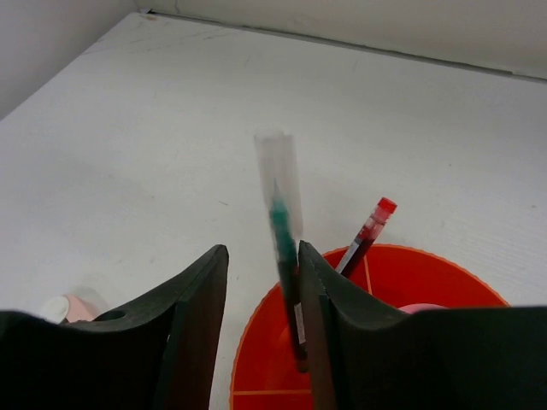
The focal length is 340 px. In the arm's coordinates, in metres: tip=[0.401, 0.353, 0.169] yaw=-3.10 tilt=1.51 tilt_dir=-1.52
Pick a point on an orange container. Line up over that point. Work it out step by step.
Orange container: pixel (402, 275)
Spot straight below the gripper: (280, 292)
Gap right in the picture ≈ 0.071 m
Gap up in the picture ≈ 0.011 m
Picture right, in the arm's axes = (cos(yaw), sin(yaw)) = (cos(-3.10), sin(-3.10)) = (-0.999, -0.042)
Picture up, in the arm's axes = (-sin(yaw), cos(yaw)) = (0.042, -0.999)
Move = gap right × picture right + gap up × picture up = 0.071 × (-0.999, -0.042) + 0.011 × (0.042, -0.999) = (-0.070, -0.014) m
New position = tip + move = (0.401, 0.353) + (-0.070, -0.014) = (0.331, 0.339) m
Length of the move = √((-0.070)² + (-0.014)²) = 0.071 m
Lined up before the move (within 0.02 m)? 0.071 ≥ 0.02, so no
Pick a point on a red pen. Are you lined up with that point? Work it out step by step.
Red pen: pixel (386, 207)
Spot straight below the gripper: (280, 292)
Gap right in the picture ≈ 0.061 m
Gap up in the picture ≈ 0.029 m
Picture right, in the arm's axes = (cos(yaw), sin(yaw)) = (cos(-3.10), sin(-3.10)) = (-0.999, -0.042)
Picture up, in the arm's axes = (-sin(yaw), cos(yaw)) = (0.042, -0.999)
Move = gap right × picture right + gap up × picture up = 0.061 × (-0.999, -0.042) + 0.029 × (0.042, -0.999) = (-0.060, -0.032) m
New position = tip + move = (0.401, 0.353) + (-0.060, -0.032) = (0.341, 0.321) m
Length of the move = √((-0.060)² + (-0.032)²) = 0.068 m
Lined up (within 0.02 m)? 0.068 ≥ 0.02, so no
